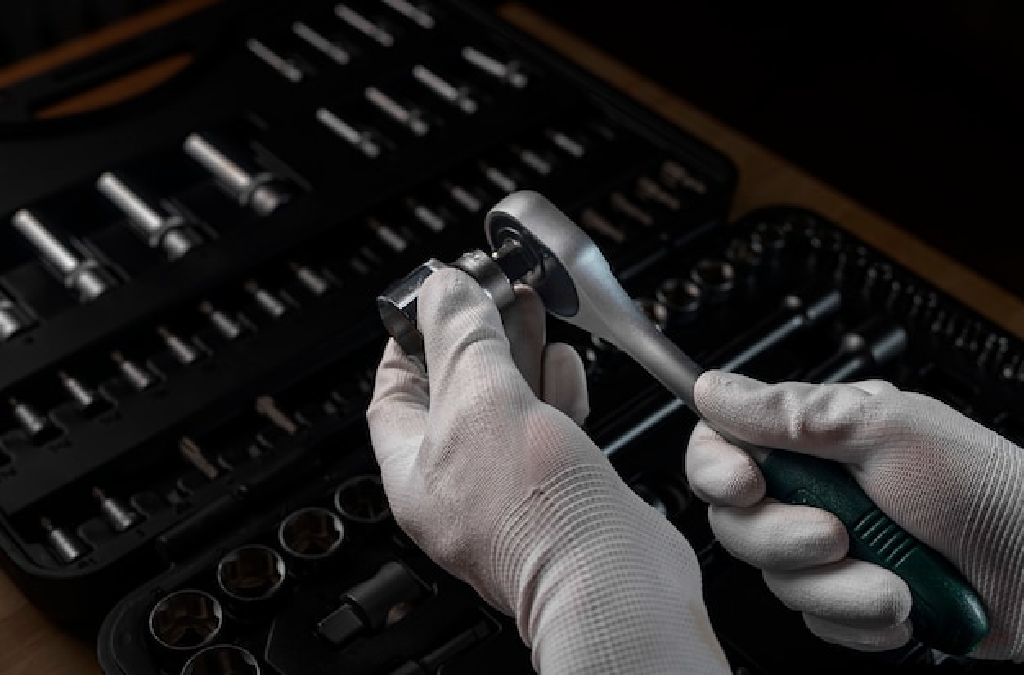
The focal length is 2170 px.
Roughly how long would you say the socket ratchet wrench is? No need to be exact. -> 24 centimetres
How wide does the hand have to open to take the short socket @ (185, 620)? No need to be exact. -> 3 centimetres
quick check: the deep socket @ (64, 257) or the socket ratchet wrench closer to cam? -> The socket ratchet wrench
